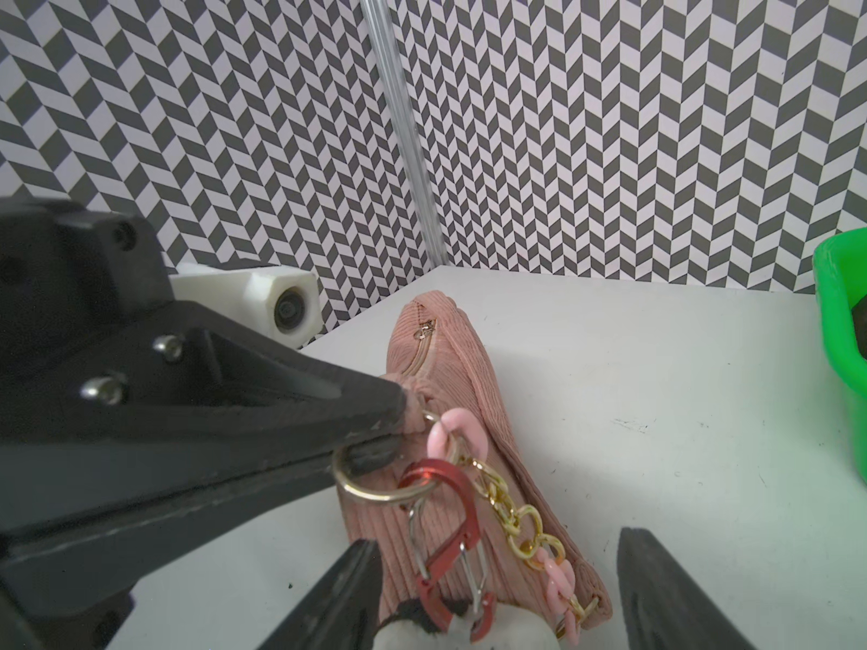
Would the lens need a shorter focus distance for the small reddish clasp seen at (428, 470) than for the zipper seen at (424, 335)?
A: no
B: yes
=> B
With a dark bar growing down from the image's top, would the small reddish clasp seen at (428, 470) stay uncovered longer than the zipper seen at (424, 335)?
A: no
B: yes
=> B
